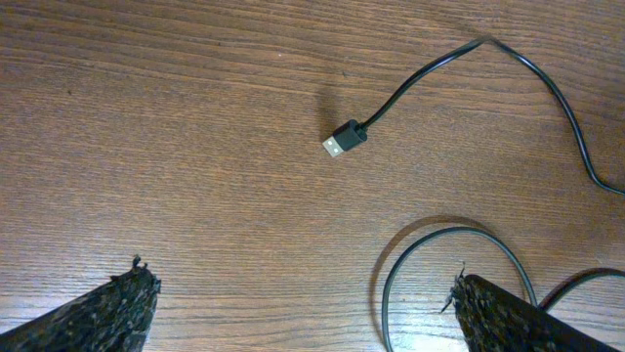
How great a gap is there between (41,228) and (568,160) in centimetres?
34.9

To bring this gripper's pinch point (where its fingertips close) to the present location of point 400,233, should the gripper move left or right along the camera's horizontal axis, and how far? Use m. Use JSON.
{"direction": "right", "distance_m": 0.060}

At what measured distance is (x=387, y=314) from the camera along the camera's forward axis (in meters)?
0.22

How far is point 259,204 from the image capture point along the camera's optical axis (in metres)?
0.20

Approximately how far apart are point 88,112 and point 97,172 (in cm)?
3.6

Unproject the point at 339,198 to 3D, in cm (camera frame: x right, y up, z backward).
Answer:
(1.7, -1.5, -20.7)

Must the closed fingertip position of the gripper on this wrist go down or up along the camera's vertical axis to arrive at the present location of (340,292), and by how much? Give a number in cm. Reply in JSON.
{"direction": "down", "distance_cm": 4.5}

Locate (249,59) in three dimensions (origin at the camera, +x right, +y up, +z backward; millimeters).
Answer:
(-39, 72, -194)

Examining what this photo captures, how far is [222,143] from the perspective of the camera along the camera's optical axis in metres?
0.20

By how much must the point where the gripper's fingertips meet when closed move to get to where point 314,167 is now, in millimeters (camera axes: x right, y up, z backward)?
(2, 39, -109)

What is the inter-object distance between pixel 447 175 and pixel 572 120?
0.09 m

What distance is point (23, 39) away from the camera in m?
0.18

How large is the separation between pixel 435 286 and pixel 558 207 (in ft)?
0.34

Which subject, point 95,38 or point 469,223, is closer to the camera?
point 95,38

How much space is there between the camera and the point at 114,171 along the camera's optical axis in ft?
0.64

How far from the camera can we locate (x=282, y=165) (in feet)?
0.66

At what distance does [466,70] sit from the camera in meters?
0.20

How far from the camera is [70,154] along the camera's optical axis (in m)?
0.19

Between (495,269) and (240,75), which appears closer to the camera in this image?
(240,75)

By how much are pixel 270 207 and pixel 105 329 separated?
0.14 metres

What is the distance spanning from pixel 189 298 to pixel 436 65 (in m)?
0.22

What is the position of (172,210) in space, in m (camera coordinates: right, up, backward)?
(-0.089, -0.022, -0.201)

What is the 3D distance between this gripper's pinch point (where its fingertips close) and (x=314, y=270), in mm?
120

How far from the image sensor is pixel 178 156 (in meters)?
0.20
